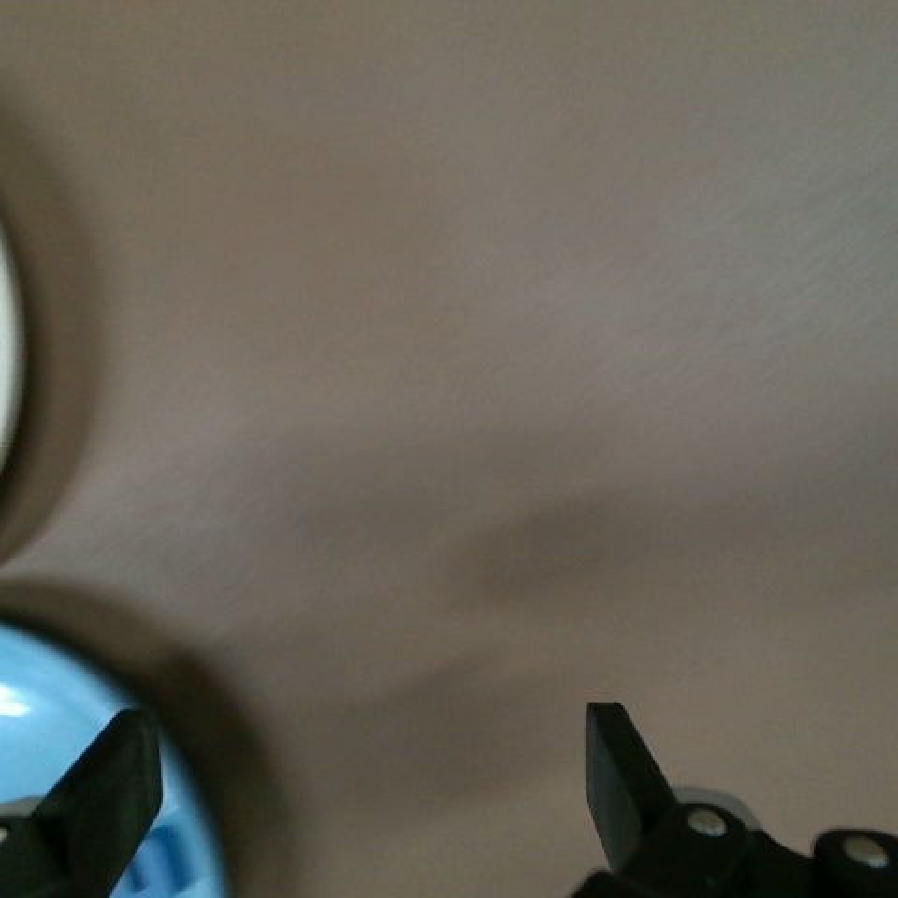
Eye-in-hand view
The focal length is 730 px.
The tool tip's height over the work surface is 67 mm.
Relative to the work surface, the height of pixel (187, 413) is 0 mm.
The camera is 222 mm above the work surface.
